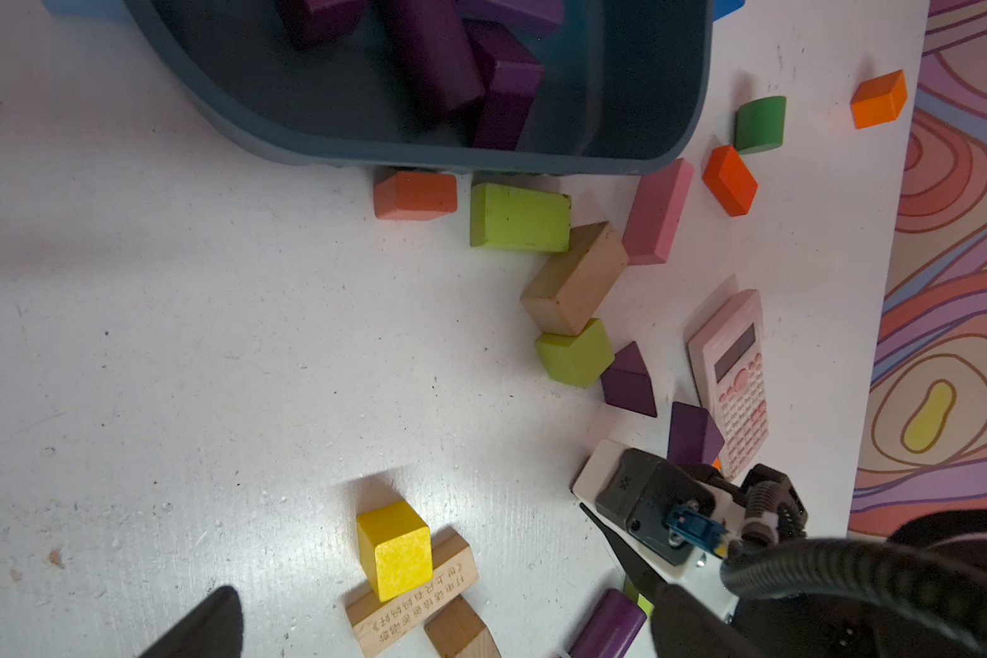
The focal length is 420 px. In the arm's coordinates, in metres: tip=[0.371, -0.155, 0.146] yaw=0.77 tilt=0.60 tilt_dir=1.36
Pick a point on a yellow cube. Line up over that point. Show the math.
Yellow cube: at (395, 537)
Going straight down, the gripper lands at: (314, 448)
Gap right in the image ≈ 0.030 m
Gap up in the image ≈ -0.040 m
Image right, in the arm's axes = (cos(yaw), sin(yaw)) = (cos(0.77), sin(0.77)) = (0.718, 0.696)
Image up, in the arm's axes = (-sin(yaw), cos(yaw)) = (-0.696, 0.718)
Move = gap right × image right + gap up × image up = 0.030 × (0.718, 0.696) + (-0.040) × (-0.696, 0.718) = (0.049, -0.008) m
Target = tip + move = (0.371, -0.155) + (0.049, -0.008) = (0.420, -0.163) m
Length of the move = √(0.049² + (-0.008)²) = 0.050 m
Lined up before the move (within 0.02 m)? 0.050 ≥ 0.02, so no
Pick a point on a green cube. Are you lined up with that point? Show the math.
Green cube: at (762, 117)
Going straight down, the gripper lands at: (314, 448)
Gap right in the image ≈ 0.327 m
Gap up in the image ≈ 0.190 m
Image right, in the arm's axes = (cos(yaw), sin(yaw)) = (cos(0.77), sin(0.77)) = (0.718, 0.696)
Image up, in the arm's axes = (-sin(yaw), cos(yaw)) = (-0.696, 0.718)
Move = gap right × image right + gap up × image up = 0.327 × (0.718, 0.696) + 0.190 × (-0.696, 0.718) = (0.103, 0.364) m
Target = tip + move = (0.371, -0.155) + (0.103, 0.364) = (0.474, 0.209) m
Length of the move = √(0.103² + 0.364²) = 0.378 m
Lined up (within 0.02 m)? 0.378 ≥ 0.02, so no
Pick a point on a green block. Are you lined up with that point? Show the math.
Green block: at (517, 219)
Going straight down, the gripper lands at: (314, 448)
Gap right in the image ≈ 0.107 m
Gap up in the image ≈ 0.106 m
Image right, in the arm's axes = (cos(yaw), sin(yaw)) = (cos(0.77), sin(0.77)) = (0.718, 0.696)
Image up, in the arm's axes = (-sin(yaw), cos(yaw)) = (-0.696, 0.718)
Move = gap right × image right + gap up × image up = 0.107 × (0.718, 0.696) + 0.106 × (-0.696, 0.718) = (0.003, 0.151) m
Target = tip + move = (0.371, -0.155) + (0.003, 0.151) = (0.374, -0.004) m
Length of the move = √(0.003² + 0.151²) = 0.151 m
Lined up (within 0.02 m)? 0.151 ≥ 0.02, so no
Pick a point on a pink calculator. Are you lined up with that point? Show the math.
Pink calculator: at (724, 348)
Going straight down, the gripper lands at: (314, 448)
Gap right in the image ≈ 0.316 m
Gap up in the image ≈ 0.030 m
Image right, in the arm's axes = (cos(yaw), sin(yaw)) = (cos(0.77), sin(0.77)) = (0.718, 0.696)
Image up, in the arm's axes = (-sin(yaw), cos(yaw)) = (-0.696, 0.718)
Move = gap right × image right + gap up × image up = 0.316 × (0.718, 0.696) + 0.030 × (-0.696, 0.718) = (0.206, 0.241) m
Target = tip + move = (0.371, -0.155) + (0.206, 0.241) = (0.577, 0.086) m
Length of the move = √(0.206² + 0.241²) = 0.317 m
Lined up (within 0.02 m)? 0.317 ≥ 0.02, so no
